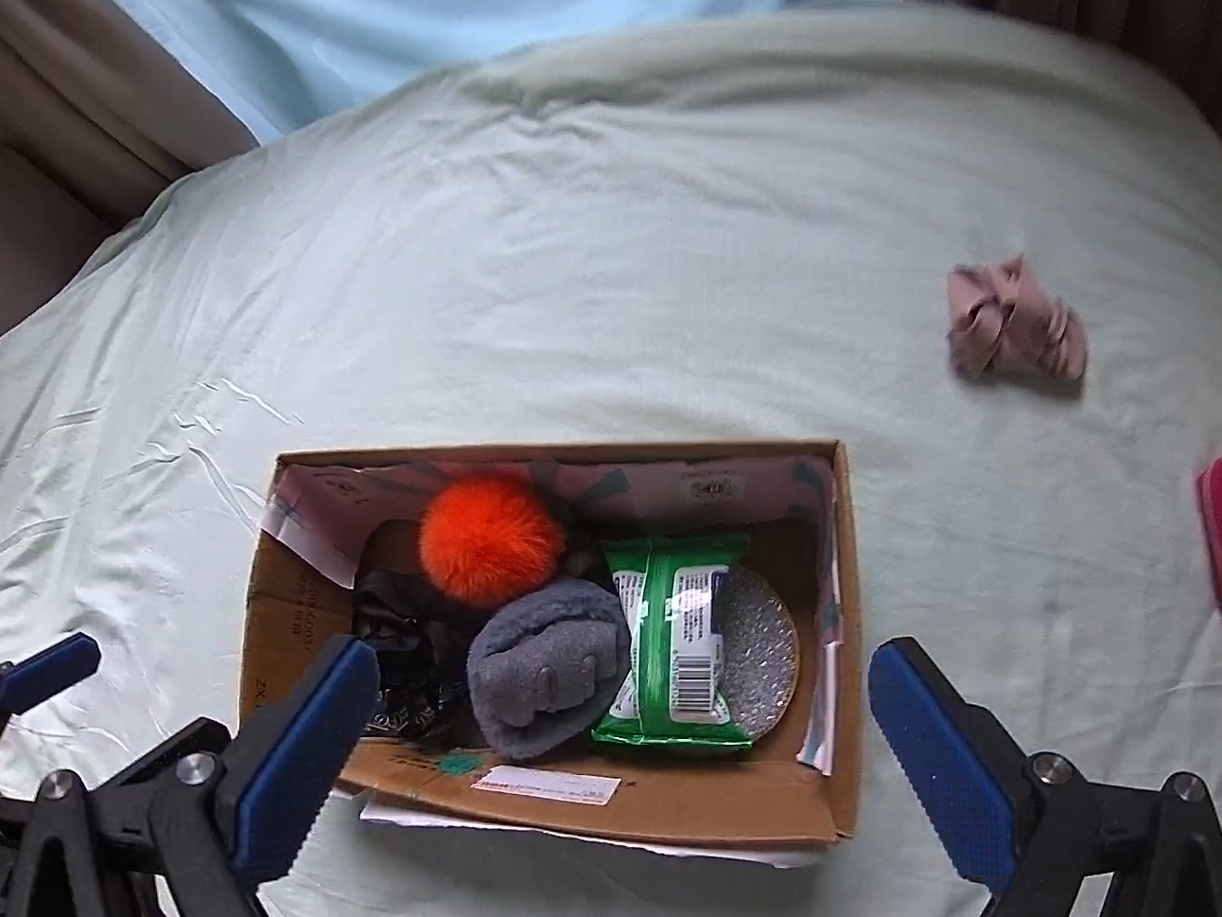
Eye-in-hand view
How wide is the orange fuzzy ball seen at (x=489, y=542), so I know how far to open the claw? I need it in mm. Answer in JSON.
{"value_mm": 68}
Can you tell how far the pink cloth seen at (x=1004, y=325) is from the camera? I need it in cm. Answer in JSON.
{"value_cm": 29.3}
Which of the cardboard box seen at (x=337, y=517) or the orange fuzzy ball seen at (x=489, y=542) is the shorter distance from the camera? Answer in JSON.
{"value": "orange fuzzy ball"}
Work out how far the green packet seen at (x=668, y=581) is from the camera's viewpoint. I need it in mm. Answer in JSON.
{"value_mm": 275}
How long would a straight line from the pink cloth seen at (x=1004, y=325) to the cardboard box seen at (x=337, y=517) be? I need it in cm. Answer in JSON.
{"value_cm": 44.1}
